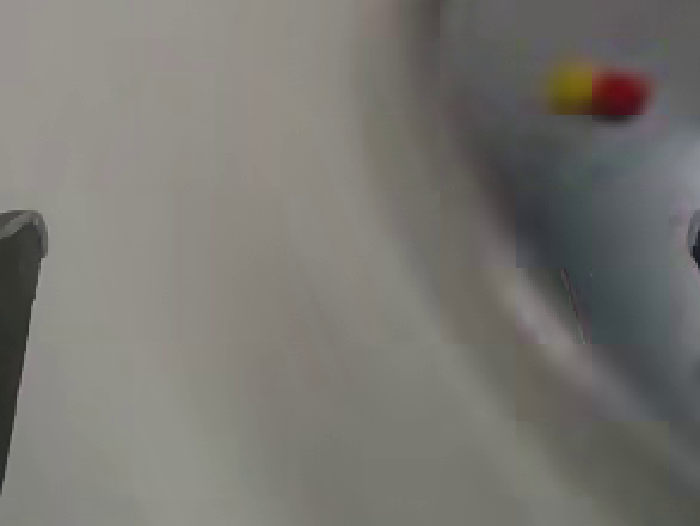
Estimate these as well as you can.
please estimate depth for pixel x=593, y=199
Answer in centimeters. 18.4
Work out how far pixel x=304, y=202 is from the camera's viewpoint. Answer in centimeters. 19.0
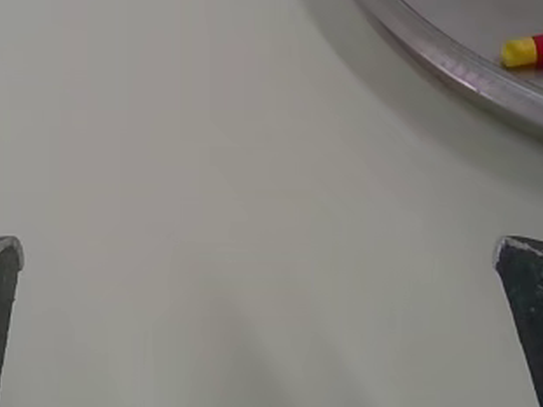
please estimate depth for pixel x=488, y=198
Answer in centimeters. 17.5
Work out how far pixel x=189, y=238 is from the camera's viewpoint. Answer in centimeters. 18.4
